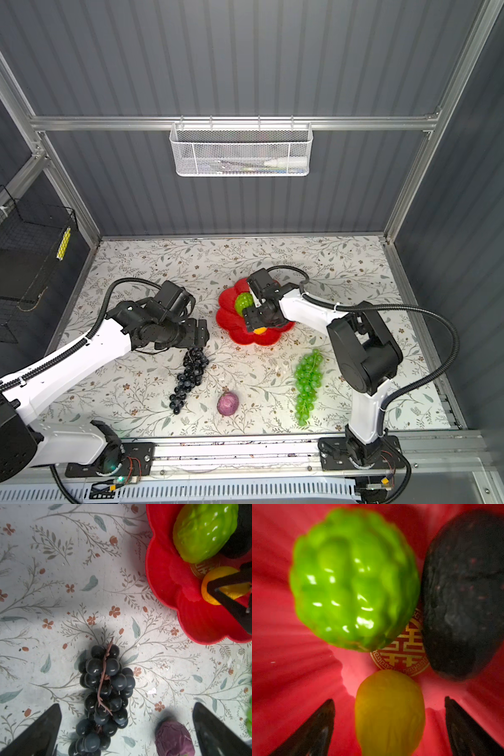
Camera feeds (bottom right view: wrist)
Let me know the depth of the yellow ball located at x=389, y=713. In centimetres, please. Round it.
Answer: About 8 centimetres
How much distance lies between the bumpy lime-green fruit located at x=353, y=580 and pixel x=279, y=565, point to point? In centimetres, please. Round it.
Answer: About 8 centimetres
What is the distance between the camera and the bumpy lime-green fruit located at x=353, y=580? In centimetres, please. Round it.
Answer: About 6 centimetres
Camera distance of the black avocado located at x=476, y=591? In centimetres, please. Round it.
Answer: About 6 centimetres
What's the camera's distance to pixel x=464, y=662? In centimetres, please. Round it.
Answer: About 7 centimetres
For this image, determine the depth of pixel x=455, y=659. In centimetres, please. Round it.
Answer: About 7 centimetres
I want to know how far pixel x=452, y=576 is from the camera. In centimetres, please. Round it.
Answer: About 6 centimetres
